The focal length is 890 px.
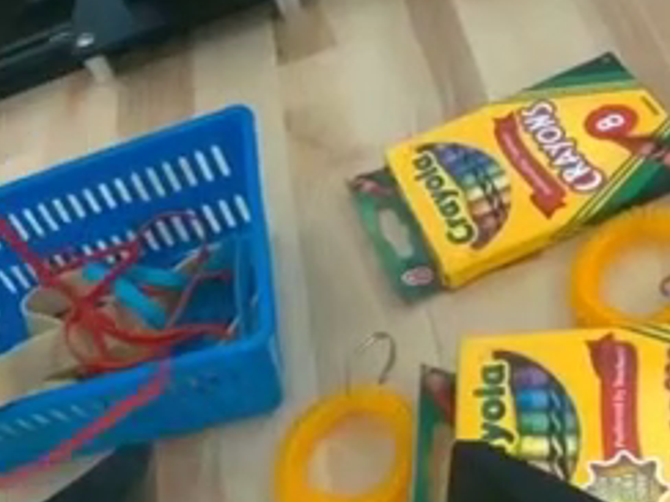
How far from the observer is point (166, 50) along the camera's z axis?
0.48 m

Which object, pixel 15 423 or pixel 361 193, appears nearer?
pixel 15 423

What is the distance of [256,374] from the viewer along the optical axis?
0.945ft

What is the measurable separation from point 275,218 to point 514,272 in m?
0.10

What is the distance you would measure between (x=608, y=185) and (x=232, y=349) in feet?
0.49

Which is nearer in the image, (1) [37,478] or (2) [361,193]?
(1) [37,478]

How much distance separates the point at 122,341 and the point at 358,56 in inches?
7.49

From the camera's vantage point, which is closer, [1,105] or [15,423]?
[15,423]

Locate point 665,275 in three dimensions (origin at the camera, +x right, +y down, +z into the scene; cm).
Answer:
(10.7, 0.9, 30.6)

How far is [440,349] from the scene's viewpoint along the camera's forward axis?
31.5cm

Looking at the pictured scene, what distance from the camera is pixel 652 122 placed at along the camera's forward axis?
0.34 metres

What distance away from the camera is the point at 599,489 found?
9.47 inches

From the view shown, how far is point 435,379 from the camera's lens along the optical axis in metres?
0.30

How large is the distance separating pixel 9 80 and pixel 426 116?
0.826ft

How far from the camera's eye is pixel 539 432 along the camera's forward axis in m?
0.26

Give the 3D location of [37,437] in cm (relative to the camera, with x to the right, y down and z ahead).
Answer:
(-10.4, 6.5, 29.8)

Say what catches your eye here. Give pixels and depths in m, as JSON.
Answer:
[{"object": "blue bin", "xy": [86, 305], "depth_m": 0.323}]

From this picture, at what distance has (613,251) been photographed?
1.045 ft
